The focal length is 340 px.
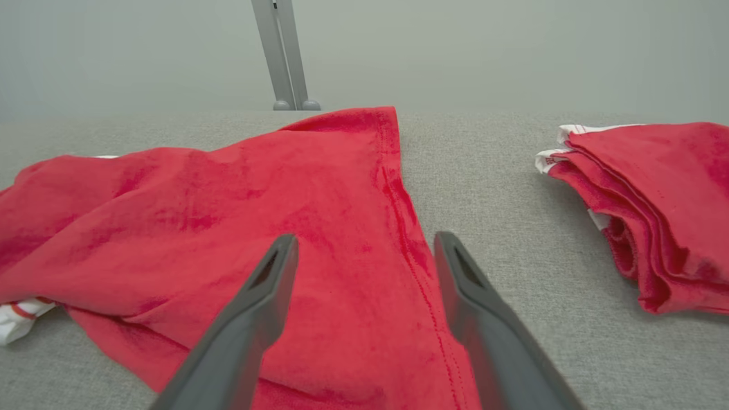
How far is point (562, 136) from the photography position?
28.6cm

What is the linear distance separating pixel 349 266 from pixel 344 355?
58 millimetres

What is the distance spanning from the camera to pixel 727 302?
0.592ft

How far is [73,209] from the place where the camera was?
0.22m

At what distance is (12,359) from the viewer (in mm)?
190

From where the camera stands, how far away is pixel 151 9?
2.204 ft

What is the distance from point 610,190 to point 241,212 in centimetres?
24.8

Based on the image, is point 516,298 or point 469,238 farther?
point 469,238

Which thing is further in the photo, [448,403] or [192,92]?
[192,92]

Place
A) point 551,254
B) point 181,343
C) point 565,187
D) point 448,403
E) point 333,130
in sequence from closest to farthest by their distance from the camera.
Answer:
point 448,403 < point 181,343 < point 551,254 < point 565,187 < point 333,130

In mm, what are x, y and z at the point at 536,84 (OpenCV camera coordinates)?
(345, -243, 702)

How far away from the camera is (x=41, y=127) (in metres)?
0.45

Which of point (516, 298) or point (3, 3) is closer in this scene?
point (516, 298)

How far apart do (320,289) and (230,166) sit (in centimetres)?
13.7

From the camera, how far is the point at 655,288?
0.611 ft

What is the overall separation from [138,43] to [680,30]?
3.487ft

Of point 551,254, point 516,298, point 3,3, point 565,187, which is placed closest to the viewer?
point 516,298

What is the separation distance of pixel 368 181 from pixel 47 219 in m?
0.23

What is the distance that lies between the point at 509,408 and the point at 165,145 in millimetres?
407

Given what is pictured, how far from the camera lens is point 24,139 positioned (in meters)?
0.42

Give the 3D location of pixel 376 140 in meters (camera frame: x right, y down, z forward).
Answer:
(0.011, -0.060, 0.324)

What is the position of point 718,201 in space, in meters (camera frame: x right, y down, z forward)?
(0.230, -0.002, 0.220)

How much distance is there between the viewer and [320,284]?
0.21 metres
